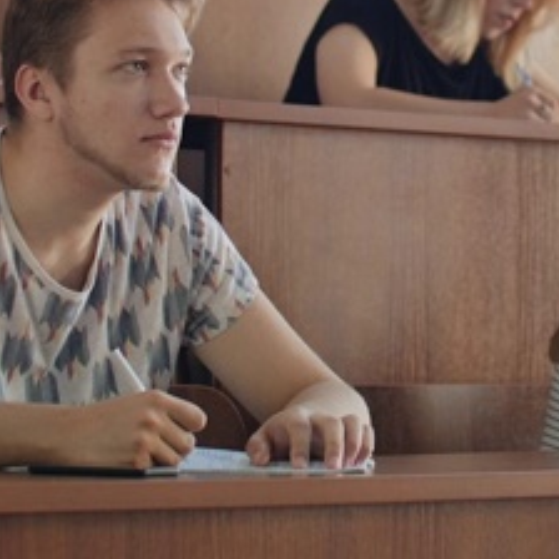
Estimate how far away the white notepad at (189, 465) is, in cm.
190.5
